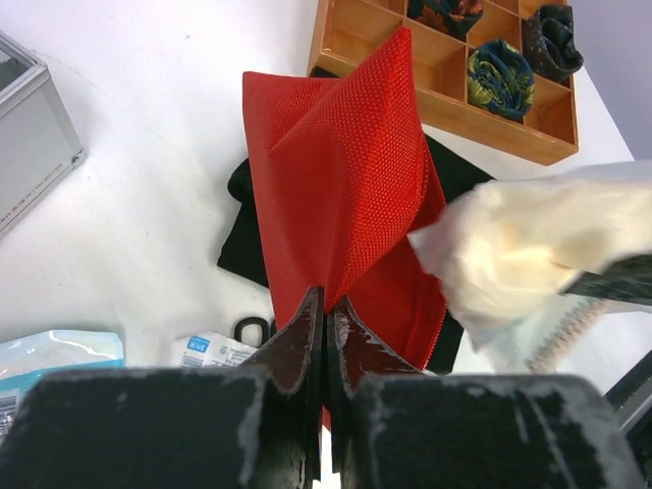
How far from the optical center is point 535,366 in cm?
13.7

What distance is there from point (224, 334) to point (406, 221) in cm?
26.4

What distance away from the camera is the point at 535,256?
11.8 centimetres

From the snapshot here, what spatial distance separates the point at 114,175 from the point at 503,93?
43.3 centimetres

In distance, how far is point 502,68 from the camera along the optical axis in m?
0.469

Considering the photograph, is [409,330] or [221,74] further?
[221,74]

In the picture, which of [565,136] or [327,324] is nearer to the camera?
[327,324]

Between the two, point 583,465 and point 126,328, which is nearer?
point 583,465

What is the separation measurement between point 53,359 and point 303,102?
26.8 centimetres

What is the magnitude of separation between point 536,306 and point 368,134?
75 millimetres

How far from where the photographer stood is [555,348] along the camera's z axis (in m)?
0.139

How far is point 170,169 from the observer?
35.4 cm

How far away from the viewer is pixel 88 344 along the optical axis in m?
0.287

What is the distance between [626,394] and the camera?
0.493 m

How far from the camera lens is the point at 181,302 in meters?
0.330

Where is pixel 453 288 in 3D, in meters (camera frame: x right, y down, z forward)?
(0.037, 0.014, 0.119)

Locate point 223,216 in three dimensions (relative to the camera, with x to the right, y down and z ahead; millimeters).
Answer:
(-98, -25, 360)

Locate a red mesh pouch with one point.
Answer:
[346,163]
